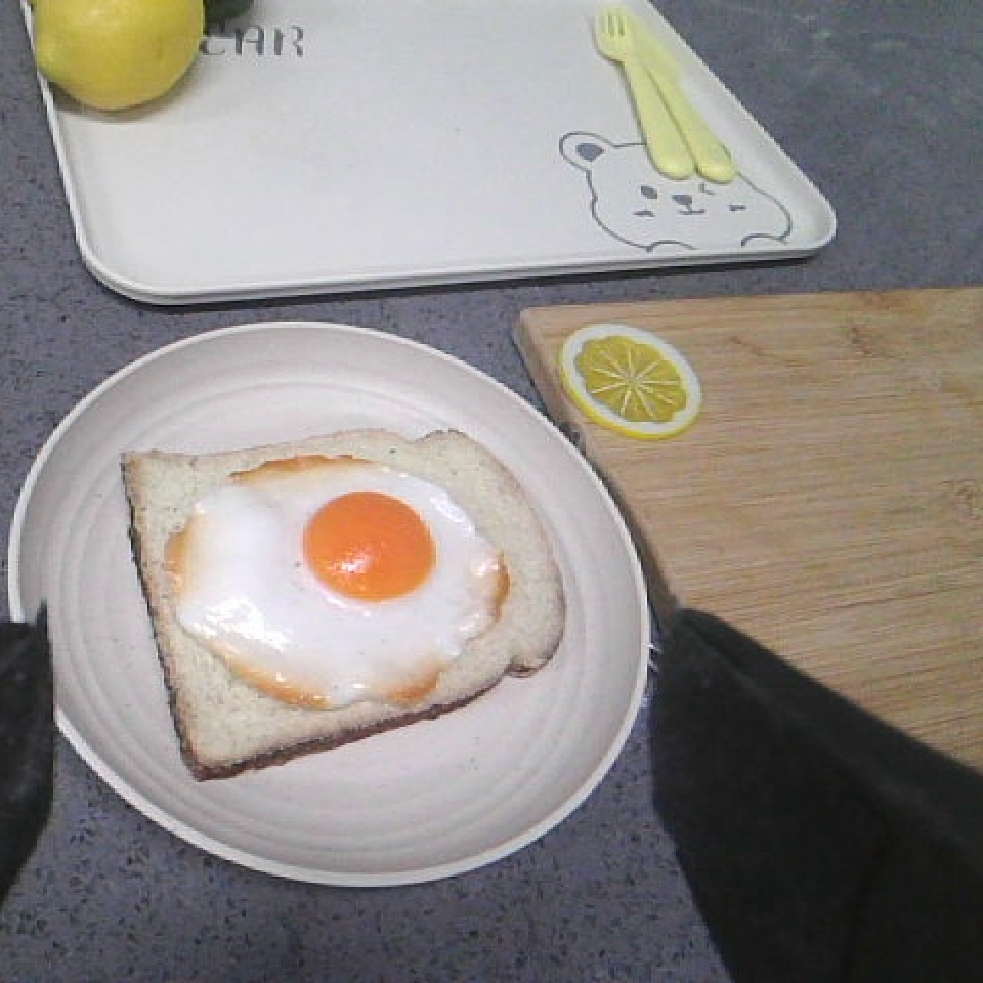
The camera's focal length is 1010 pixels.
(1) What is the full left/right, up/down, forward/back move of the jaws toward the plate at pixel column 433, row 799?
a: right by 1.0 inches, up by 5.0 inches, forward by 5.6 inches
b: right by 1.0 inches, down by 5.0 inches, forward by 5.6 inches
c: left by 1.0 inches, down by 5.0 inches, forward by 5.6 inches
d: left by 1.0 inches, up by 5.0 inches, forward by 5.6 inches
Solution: b
